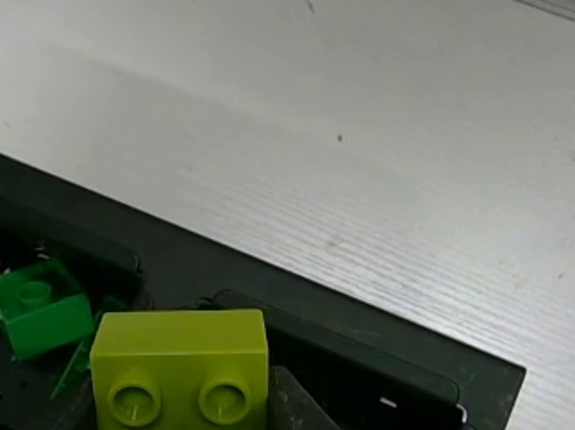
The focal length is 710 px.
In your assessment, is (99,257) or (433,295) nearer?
(99,257)

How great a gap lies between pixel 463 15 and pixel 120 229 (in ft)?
0.735

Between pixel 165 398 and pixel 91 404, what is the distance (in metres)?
0.014

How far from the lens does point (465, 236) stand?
325 millimetres

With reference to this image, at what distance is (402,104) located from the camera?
34.0cm

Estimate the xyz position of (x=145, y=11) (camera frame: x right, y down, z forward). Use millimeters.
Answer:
(-70, -99, 352)

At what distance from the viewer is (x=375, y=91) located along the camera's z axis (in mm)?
341

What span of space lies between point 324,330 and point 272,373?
0.170 feet

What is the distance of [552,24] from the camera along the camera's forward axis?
348mm

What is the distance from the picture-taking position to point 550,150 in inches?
13.17

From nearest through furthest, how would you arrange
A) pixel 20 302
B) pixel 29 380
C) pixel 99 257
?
pixel 99 257, pixel 20 302, pixel 29 380

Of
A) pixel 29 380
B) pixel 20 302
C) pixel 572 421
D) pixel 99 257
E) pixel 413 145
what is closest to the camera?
pixel 99 257

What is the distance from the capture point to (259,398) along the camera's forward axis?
0.128m

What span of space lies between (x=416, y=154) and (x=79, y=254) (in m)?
0.184

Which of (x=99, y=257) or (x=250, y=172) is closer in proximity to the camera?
(x=99, y=257)

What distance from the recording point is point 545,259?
32.2 cm

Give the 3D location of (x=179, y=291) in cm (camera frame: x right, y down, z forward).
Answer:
(-2.9, 2.1, 18.8)

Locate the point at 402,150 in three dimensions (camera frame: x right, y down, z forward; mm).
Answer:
(52, -28, 335)

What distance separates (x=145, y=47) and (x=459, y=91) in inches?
5.89

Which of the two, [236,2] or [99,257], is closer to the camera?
[99,257]

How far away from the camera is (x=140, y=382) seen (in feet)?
0.399

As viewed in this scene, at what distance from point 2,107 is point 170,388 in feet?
0.850

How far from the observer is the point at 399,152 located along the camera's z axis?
13.16 inches
